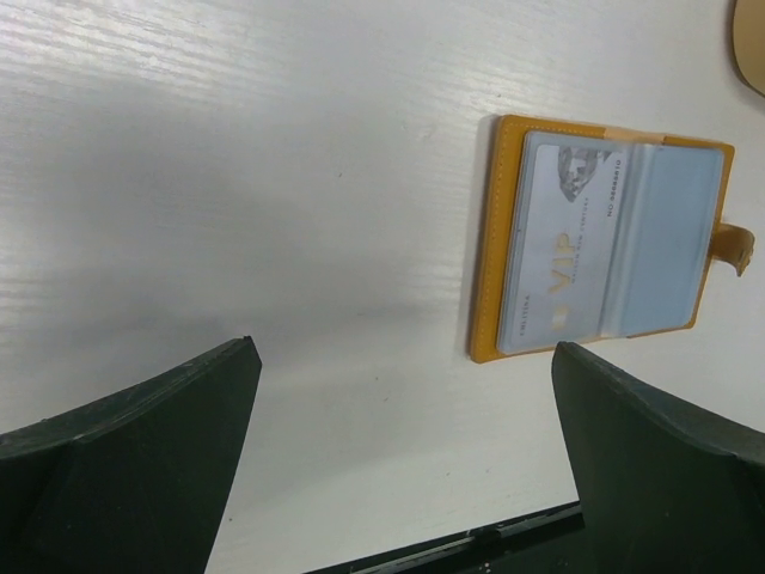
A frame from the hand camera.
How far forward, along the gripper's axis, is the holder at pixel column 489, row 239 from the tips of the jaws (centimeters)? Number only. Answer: 6.8
